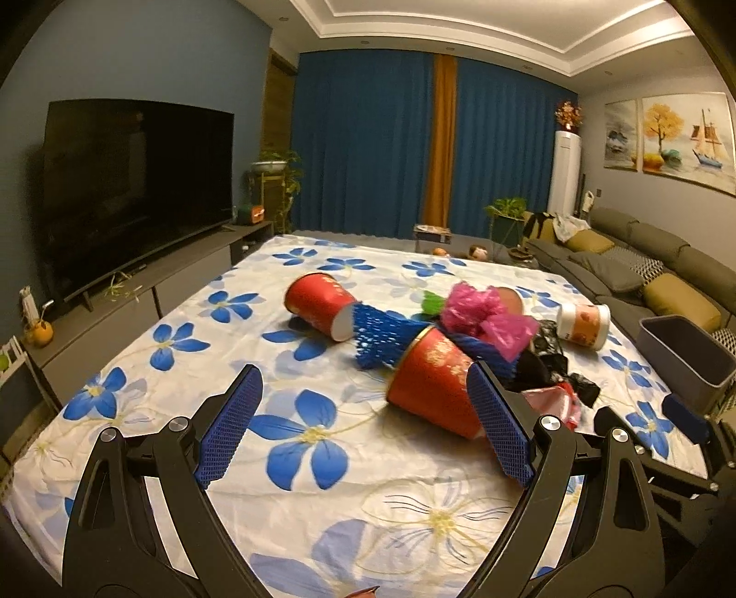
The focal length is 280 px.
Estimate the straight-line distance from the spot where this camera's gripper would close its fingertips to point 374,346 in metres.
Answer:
0.160

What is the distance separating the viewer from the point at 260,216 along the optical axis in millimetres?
2046

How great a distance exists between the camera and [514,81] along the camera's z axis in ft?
7.734

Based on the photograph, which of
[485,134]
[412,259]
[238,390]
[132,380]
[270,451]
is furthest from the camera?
[485,134]

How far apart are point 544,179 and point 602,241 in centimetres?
143.6

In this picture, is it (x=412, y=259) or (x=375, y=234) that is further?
(x=375, y=234)

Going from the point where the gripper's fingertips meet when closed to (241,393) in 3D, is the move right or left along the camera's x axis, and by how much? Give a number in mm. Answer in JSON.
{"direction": "left", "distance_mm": 44}

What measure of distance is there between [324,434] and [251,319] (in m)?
0.209

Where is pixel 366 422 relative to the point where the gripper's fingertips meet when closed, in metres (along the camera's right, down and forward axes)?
(0.001, 0.076, 0.093)

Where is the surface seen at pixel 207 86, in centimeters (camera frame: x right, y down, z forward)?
(-112.6, -147.1, 134.3)

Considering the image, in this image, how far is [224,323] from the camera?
344 millimetres

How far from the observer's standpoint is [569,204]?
8.387 ft

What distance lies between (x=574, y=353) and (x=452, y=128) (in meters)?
3.259

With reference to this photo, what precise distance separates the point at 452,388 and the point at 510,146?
357.6 centimetres

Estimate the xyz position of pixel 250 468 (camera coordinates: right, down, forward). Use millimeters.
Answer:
(-86, 131, 167)

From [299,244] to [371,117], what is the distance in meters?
2.935

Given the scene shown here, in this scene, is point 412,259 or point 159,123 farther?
point 159,123

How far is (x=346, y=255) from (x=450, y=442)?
0.479 meters

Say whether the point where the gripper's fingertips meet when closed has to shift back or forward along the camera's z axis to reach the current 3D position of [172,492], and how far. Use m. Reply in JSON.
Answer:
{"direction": "back", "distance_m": 0.089}

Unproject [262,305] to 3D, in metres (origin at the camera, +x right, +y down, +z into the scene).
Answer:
(-0.153, 0.018, 0.397)

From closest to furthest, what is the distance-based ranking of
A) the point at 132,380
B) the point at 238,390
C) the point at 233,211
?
the point at 238,390 → the point at 132,380 → the point at 233,211

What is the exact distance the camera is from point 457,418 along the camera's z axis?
19.3 cm

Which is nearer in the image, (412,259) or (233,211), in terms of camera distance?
(412,259)

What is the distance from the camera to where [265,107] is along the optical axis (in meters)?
2.280

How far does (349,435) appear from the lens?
0.209 metres

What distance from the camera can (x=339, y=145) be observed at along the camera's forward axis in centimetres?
303.0

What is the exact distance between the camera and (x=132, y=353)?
0.255 m
